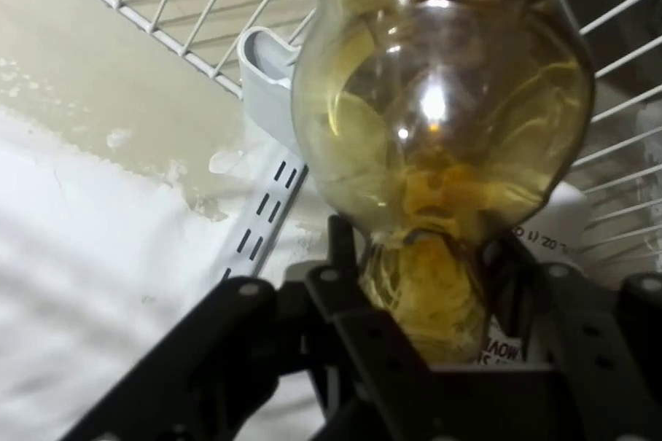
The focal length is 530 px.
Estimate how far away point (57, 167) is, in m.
0.339
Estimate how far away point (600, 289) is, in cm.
12.6
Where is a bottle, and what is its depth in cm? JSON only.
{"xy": [443, 84], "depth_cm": 13.1}
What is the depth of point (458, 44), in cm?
13.1
